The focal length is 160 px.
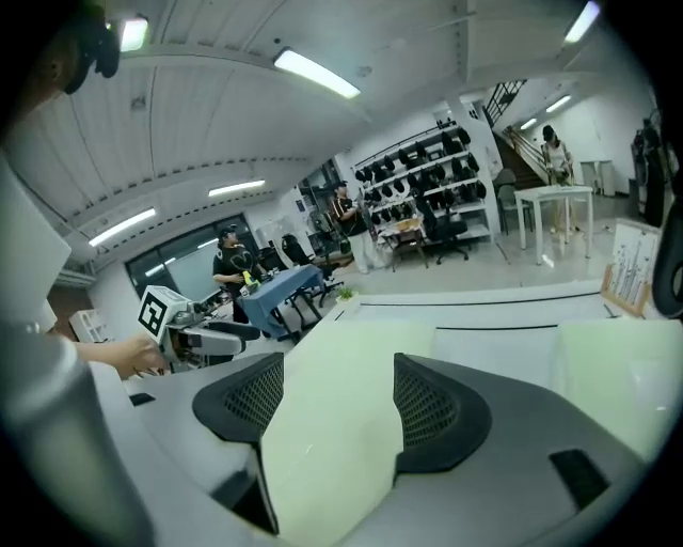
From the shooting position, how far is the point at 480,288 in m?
1.29

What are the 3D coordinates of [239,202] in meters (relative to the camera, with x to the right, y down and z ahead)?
(-2.778, -2.005, 3.935)

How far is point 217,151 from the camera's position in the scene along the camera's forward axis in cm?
174.8

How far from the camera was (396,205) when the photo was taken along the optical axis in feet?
8.43

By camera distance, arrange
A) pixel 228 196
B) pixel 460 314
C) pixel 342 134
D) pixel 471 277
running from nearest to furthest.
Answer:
1. pixel 460 314
2. pixel 471 277
3. pixel 342 134
4. pixel 228 196

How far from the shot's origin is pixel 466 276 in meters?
1.55

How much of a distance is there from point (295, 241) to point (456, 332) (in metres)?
2.09

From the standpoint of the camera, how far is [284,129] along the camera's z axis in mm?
2052

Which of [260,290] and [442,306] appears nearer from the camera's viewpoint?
[442,306]

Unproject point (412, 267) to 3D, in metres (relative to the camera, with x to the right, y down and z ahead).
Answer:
(1.133, -0.090, 2.335)

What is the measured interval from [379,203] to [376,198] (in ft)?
0.40

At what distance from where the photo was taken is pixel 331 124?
7.667 feet

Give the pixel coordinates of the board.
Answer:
(342, 385)

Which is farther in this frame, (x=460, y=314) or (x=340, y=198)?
(x=340, y=198)

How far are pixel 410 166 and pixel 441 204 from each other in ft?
2.62

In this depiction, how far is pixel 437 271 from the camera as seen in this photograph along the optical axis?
191.7 cm

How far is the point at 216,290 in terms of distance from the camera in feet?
12.12

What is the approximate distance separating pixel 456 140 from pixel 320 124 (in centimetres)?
222.4
